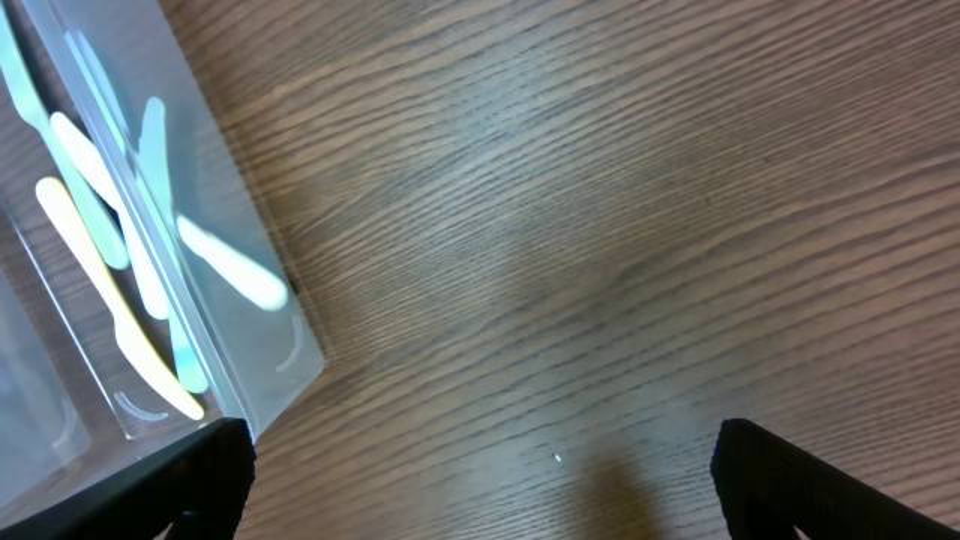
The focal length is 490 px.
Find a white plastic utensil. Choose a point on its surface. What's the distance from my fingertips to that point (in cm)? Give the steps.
Where the fingertips would meet: at (474, 446), depth ≈ 9.5 cm
White plastic utensil: at (54, 200), depth ≈ 29.6 cm
Ahead = object depth − fingertip depth = 29.6 − 9.5 = 20.1 cm
Right of the fingertips ≈ -25.9 cm
Down from the fingertips ≈ -7.7 cm
Distance = √(ahead² + right² + down²) = √(20.1² + (-25.9)² + (-7.7)²) = 33.7 cm
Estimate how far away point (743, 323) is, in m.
0.254
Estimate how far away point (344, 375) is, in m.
0.296
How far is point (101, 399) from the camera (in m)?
0.328
